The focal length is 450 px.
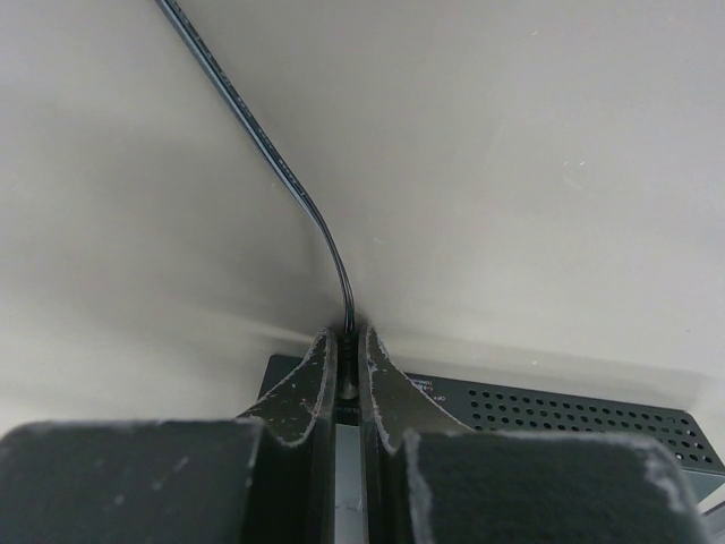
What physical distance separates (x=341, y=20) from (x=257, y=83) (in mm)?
24

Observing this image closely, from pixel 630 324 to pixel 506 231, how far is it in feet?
0.191

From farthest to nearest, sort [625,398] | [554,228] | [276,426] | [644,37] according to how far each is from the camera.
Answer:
[625,398] → [554,228] → [644,37] → [276,426]

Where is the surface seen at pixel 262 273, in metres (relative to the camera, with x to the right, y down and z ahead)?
(-0.031, -0.001, 0.139)

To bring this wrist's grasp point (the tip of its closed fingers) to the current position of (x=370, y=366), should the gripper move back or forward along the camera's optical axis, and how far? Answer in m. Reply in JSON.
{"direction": "back", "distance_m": 0.043}

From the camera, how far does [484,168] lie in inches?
4.55

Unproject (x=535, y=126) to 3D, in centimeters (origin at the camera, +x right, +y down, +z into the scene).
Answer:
(4.3, -3.7, 10.9)

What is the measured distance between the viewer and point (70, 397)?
180mm

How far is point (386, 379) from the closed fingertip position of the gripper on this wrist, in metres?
0.051

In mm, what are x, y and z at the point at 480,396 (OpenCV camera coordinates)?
(42, 43, 157)

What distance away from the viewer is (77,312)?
153 mm

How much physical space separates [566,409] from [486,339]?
0.141 feet

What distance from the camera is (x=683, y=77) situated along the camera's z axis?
0.101 metres

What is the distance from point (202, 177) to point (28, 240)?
2.50 inches

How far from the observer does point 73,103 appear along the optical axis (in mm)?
111

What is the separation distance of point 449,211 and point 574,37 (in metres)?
0.049

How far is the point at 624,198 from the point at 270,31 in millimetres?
100

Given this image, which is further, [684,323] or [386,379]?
[684,323]

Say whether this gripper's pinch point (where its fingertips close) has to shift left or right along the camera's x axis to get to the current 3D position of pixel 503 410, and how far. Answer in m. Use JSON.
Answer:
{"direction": "right", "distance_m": 0.054}

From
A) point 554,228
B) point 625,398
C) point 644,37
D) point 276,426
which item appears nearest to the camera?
point 276,426

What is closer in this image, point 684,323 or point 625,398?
point 684,323

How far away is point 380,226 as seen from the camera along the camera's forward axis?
0.127 meters

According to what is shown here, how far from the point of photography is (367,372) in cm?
10.3

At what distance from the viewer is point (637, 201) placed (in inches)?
4.69

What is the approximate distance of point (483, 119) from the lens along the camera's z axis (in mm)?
109

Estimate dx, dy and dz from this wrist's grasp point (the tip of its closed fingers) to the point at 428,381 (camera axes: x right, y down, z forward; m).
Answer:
(0.027, 0.017, 0.009)
